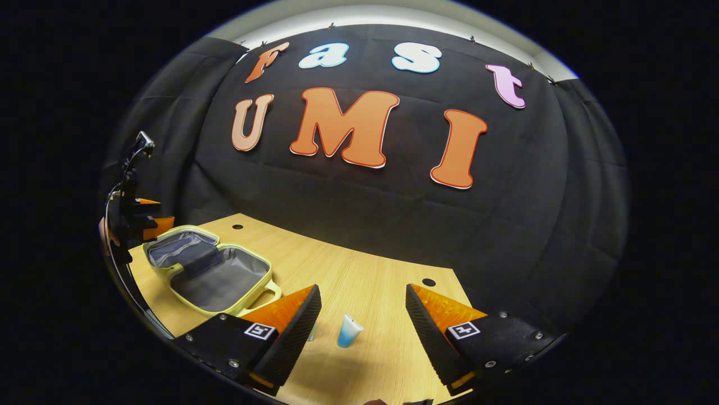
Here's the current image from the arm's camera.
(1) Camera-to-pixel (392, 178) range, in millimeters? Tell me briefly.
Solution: The range from the camera to pixel (392, 178) is 584 mm.
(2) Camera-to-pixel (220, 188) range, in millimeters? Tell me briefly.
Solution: The range from the camera to pixel (220, 188) is 773 mm.
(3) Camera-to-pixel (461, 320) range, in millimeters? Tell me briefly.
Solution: The range from the camera to pixel (461, 320) is 76 mm.
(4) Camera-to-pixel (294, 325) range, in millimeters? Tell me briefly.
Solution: The range from the camera to pixel (294, 325) is 78 mm.
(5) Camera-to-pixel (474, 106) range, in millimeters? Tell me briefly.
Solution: The range from the camera to pixel (474, 106) is 441 mm.
